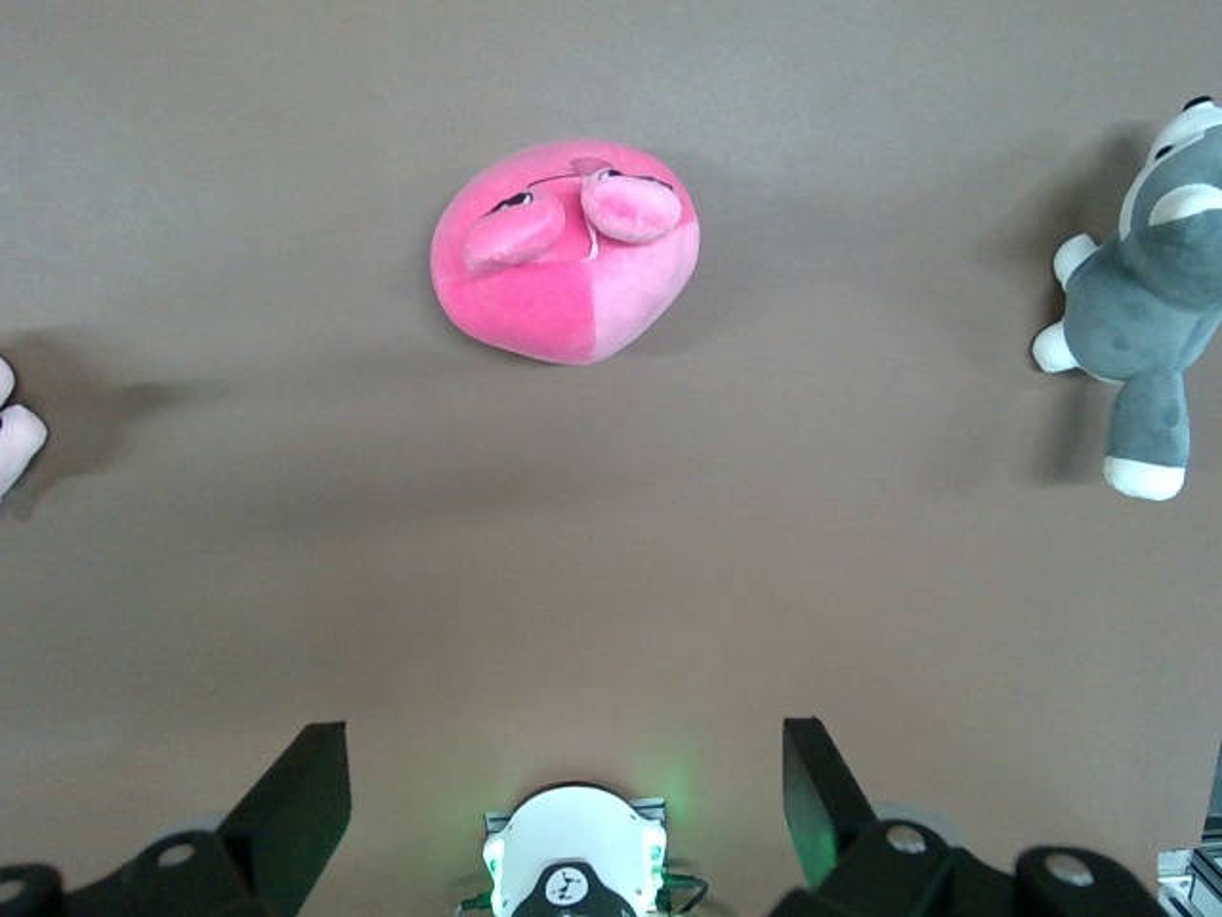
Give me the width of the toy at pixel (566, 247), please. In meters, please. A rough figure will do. 0.17
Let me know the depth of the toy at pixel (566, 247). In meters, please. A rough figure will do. 0.44
